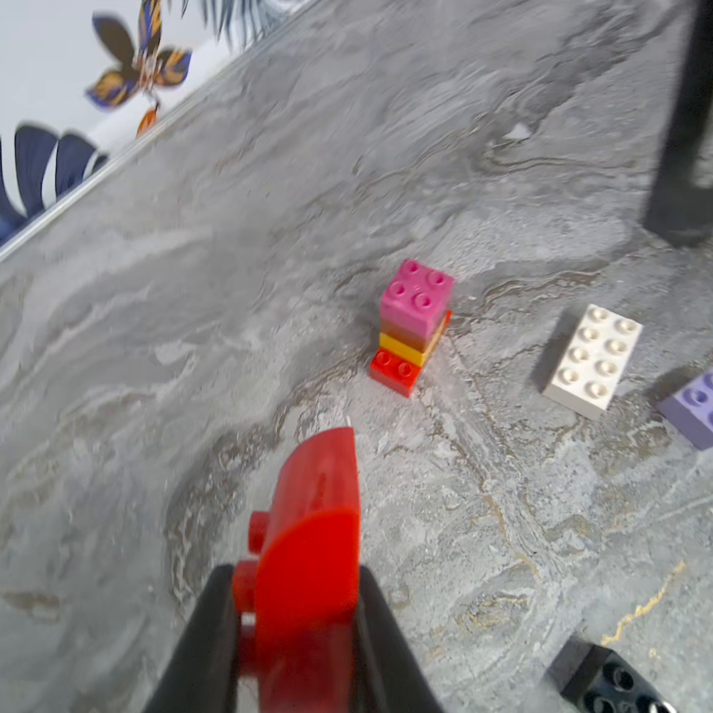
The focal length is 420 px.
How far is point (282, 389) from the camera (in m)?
0.312
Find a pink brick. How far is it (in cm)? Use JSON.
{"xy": [416, 295], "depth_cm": 23.7}
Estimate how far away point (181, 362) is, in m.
0.337
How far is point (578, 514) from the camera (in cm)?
24.7
